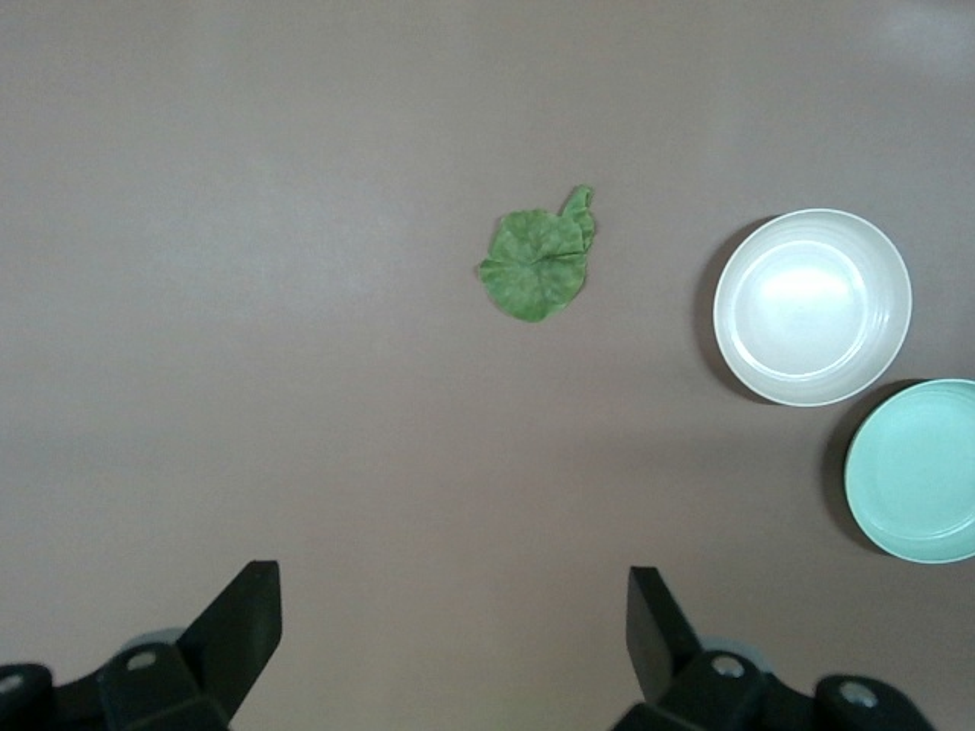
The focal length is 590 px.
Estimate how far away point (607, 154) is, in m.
0.60
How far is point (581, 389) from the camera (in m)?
0.63
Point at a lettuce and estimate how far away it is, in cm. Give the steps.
Pixel: (540, 262)
Edge pixels: (481, 284), (591, 241)
Span in pixels = sqrt((591 - 481)^2 + (284 - 241)^2) = 118 px
Actual span: about 12.0 cm
Distance from the camera = focal length * actual span / span in pixels = 590 * 12.0 / 118 = 60.0 cm
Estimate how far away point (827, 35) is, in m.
0.58
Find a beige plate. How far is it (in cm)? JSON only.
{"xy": [812, 305], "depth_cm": 60.3}
